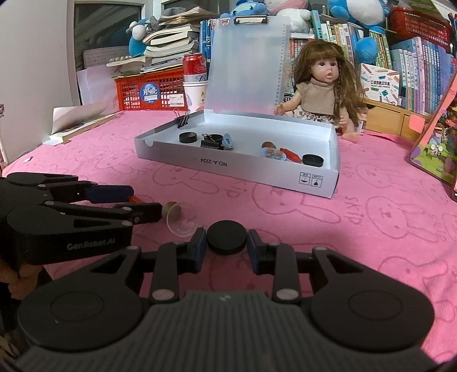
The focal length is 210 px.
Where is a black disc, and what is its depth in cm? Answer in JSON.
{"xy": [226, 237], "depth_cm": 15.0}
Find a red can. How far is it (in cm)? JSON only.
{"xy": [194, 62], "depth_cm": 51.2}
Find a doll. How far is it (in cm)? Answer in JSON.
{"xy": [329, 94], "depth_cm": 42.4}
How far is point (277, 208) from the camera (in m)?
0.218
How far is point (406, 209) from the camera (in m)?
0.200
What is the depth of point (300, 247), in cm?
17.0
